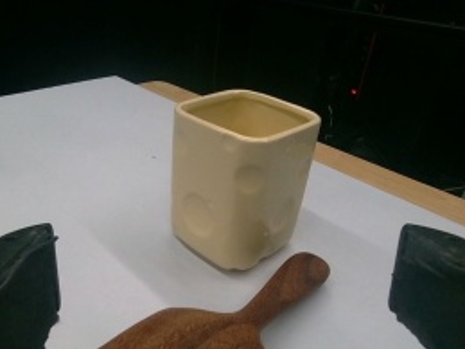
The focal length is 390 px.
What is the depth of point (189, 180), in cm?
27.4
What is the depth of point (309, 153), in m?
0.269
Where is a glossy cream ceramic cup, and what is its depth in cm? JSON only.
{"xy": [221, 180], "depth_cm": 24.9}
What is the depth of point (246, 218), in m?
0.259
